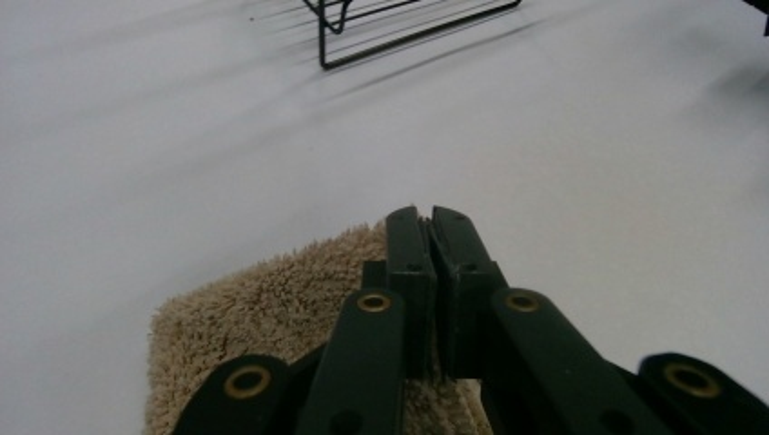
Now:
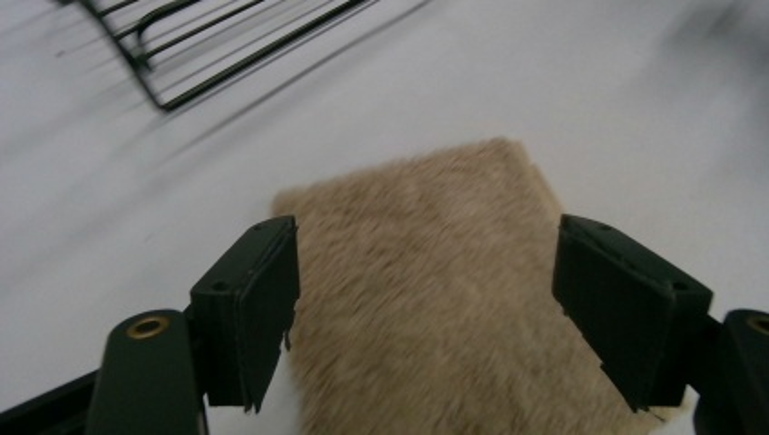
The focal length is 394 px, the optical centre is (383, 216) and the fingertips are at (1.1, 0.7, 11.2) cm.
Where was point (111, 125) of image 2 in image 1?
[286, 72]
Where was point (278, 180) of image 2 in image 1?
[403, 133]
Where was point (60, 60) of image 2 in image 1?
[251, 23]
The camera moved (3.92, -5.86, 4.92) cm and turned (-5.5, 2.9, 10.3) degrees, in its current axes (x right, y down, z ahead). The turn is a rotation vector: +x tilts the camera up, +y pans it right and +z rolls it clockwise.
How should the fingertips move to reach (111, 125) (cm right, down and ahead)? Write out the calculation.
In image 1: (286, 72)
Lens distortion: small
Corrected for the turn = (286, 72) rotated by (5.5, -2.9, -10.3) degrees = (231, 48)
Disparity in x = 231 - 111 = 120 px
Pixels from centre = 231 - 383 = -152 px
Depth = (focal length * move right - pixels from centre * move ahead) / disparity = (394 * 3.92 - (-152) * 4.92) / 120 = (1544.48 - (-747.84)) / 120 = 2292.32 / 120 = 19.1 cm
Right of the camera = (x - centre x) * depth / focal length = (111 - 383) * 19.1 / 394 = -13.2 cm
Down from the camera = (y - centre y) * depth / focal length = (125 - 216) * 19.1 / 394 = -4.4 cm
From the fingertips = (right, down, depth) - fingertips = (-13.2, -4.4, 19.1) - (1.1, 0.7, 11.2) = (-14.3, -5.1, 7.9) cm
Would the fingertips close on that exact spot? no
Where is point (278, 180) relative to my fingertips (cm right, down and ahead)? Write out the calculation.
In image 1: (403, 133)
Lens distortion: small
Corrected for the turn = (403, 133) rotated by (5.5, -2.9, -10.3) degrees = (364, 92)
Disparity in y = 92 - 180 = -88 px
Pixels from centre = 92 - 216 = -124 px
Depth = (focal length * move down - pixels from centre * move ahead) / disparity = (394 * (-5.86) - (-124) * 4.92) / (-88) = (-2308.84 - (-610.08)) / (-88) = -1698.76 / (-88) = 19.3 cm
Right of the camera = (x - centre x) * depth / focal length = (278 - 383) * 19.3 / 394 = -5.1 cm
Down from the camera = (y - centre y) * depth / focal length = (180 - 216) * 19.3 / 394 = -1.8 cm
From the fingertips = (right, down, depth) - fingertips = (-5.1, -1.8, 19.3) - (1.1, 0.7, 11.2) = (-6.2, -2.5, 8.1) cm
Would the fingertips close on that exact spot? no
